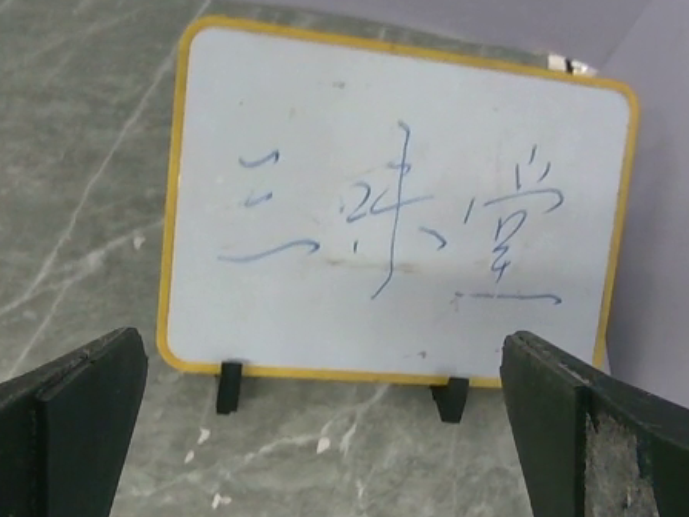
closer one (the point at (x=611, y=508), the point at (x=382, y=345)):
The point at (x=611, y=508)
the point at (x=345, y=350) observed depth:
0.38 metres
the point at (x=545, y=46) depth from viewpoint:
0.59 metres
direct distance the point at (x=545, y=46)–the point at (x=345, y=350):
0.39 metres
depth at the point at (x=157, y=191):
0.46 metres
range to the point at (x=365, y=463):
0.40 metres
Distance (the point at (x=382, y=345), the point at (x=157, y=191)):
0.21 metres
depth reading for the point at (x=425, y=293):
0.39 metres
